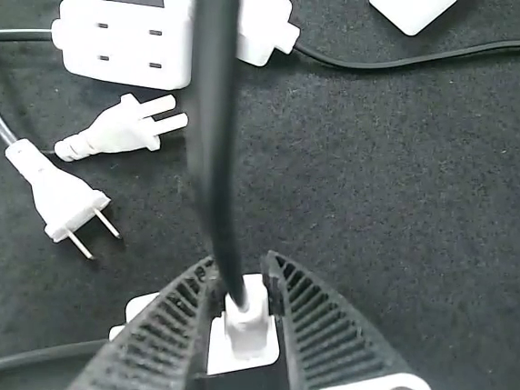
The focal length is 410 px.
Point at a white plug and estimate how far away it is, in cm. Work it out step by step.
Location: (125, 127)
Edges: (117, 104), (123, 151)
Span in the image = sqrt((123 - 117)^2 + (151 - 104)^2) = 47 px
Real span ≈ 1.9 cm
Depth = focal length * real span / span in the image = 410 * 1.9 / 47 = 16.6 cm
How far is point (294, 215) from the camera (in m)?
0.17
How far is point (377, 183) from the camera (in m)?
0.17
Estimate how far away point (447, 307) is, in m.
0.16
